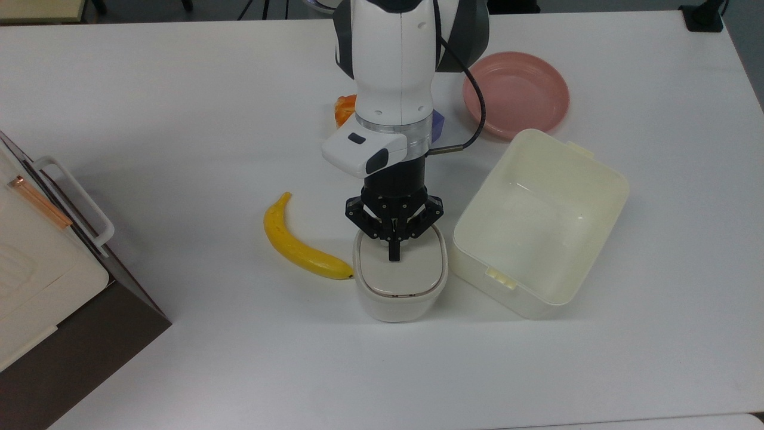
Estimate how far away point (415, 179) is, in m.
0.63
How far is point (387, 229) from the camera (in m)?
0.69
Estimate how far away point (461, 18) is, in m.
0.60
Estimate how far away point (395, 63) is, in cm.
52.2
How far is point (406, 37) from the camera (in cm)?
50.9
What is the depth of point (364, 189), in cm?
66.4
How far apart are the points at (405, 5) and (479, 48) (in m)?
0.15
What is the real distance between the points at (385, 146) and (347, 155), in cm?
4.2
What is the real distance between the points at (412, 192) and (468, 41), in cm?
18.4
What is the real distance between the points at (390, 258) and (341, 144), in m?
0.21
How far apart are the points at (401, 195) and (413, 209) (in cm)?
5.1
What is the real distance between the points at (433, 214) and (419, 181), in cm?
6.1
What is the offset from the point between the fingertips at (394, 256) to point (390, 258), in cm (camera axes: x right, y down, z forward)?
-0.6, 0.2, -1.2
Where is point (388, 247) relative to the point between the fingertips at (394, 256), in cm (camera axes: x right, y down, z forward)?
-0.9, -1.4, -1.9
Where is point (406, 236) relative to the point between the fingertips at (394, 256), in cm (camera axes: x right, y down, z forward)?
1.6, -3.0, -3.3
